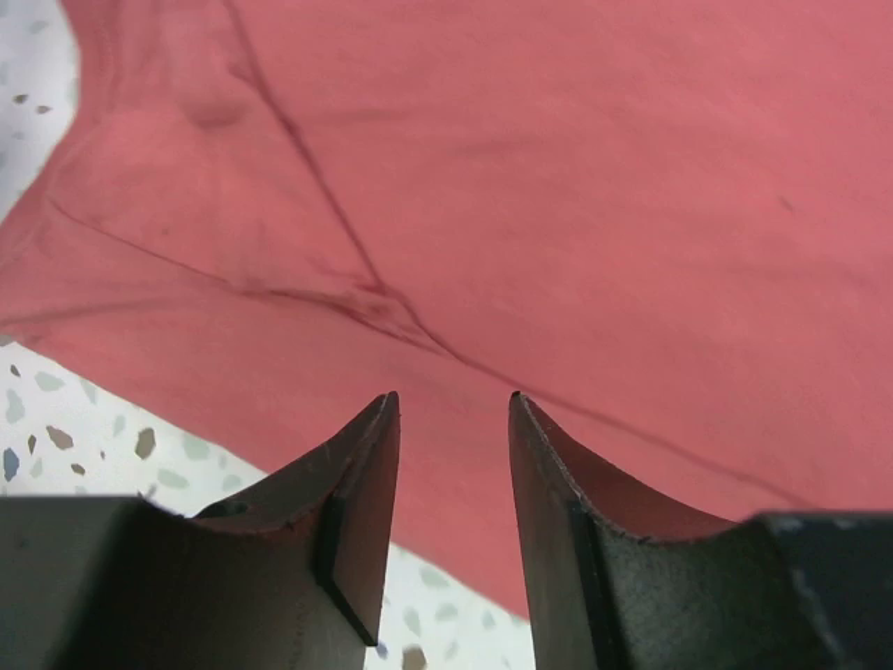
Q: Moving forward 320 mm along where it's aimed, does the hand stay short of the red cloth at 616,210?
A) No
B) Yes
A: A
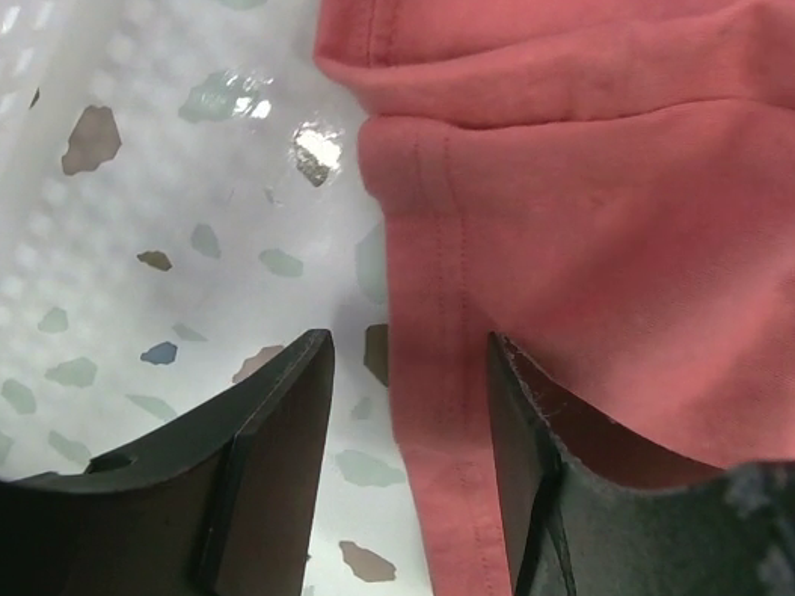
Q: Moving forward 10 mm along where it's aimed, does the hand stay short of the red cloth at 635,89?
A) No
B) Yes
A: B
